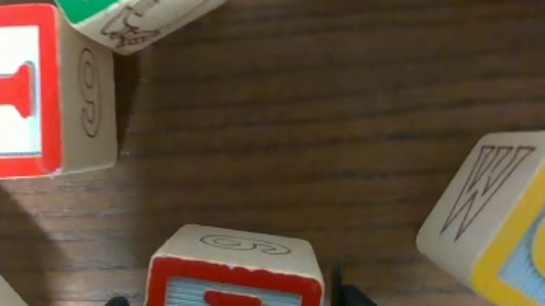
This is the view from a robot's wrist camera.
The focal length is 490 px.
If I'm looking through this camera, how far away is the surface at (455, 44)?

11.2 centimetres.

Kindly provide the distance between the surface at (455, 44) and the surface at (127, 73).

7.4 centimetres.

Hey, which is nearer the camera, the surface at (127, 73) or the surface at (252, 302)?

The surface at (252, 302).

